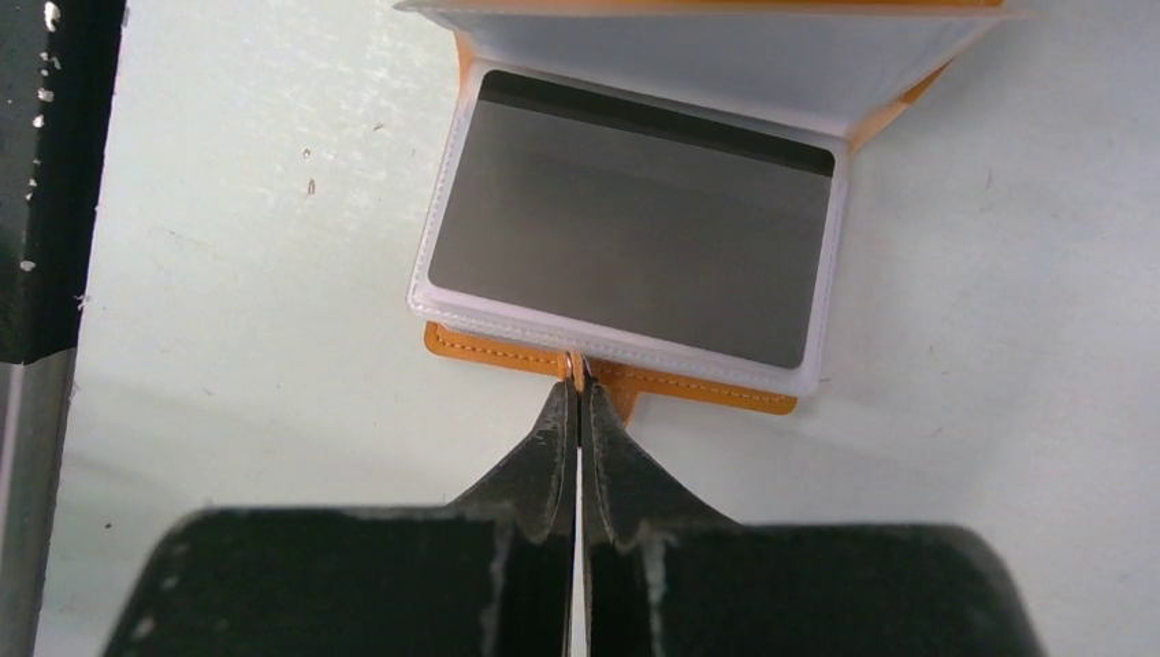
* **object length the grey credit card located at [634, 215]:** 0.092m
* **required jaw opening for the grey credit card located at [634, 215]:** 0.055m
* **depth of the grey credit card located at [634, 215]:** 0.144m
